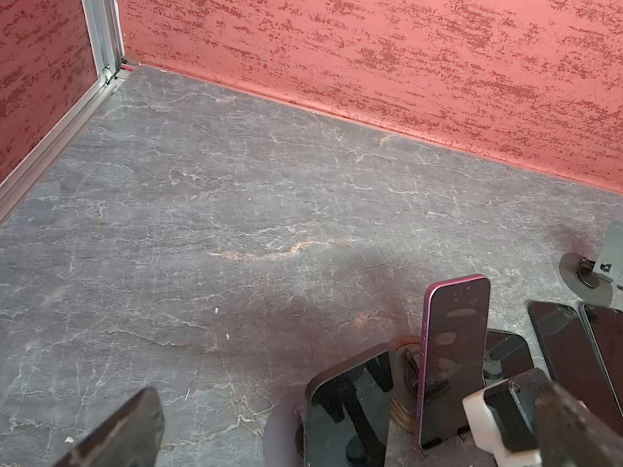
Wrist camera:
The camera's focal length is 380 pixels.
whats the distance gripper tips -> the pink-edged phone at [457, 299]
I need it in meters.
0.251 metres.
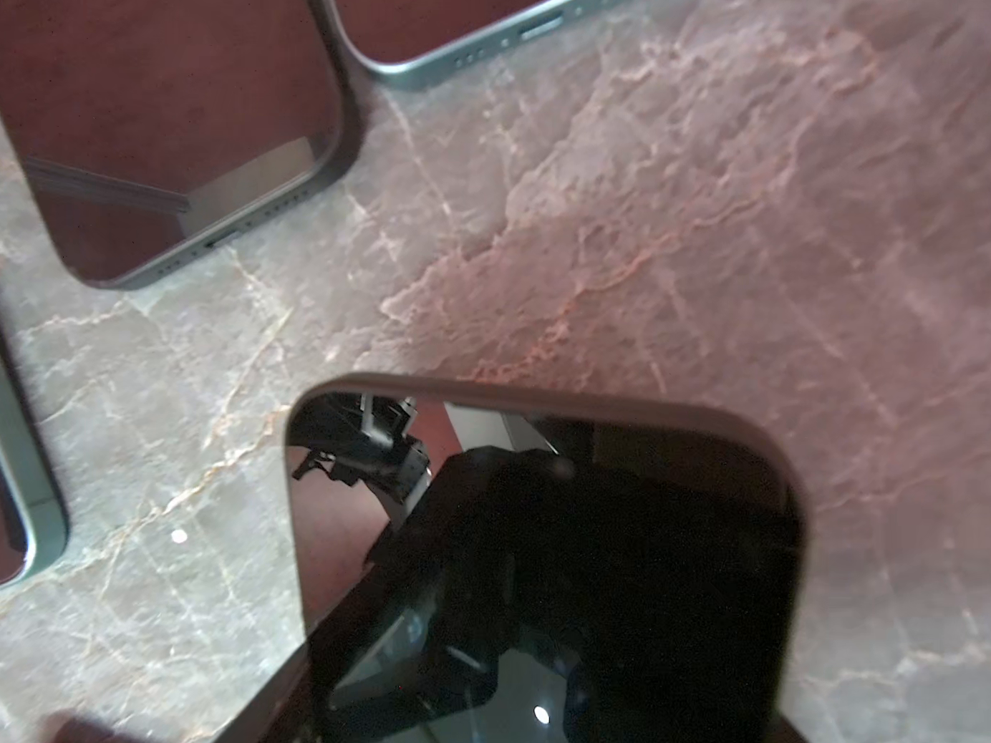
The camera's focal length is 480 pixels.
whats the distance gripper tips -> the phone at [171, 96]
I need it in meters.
0.123 metres.
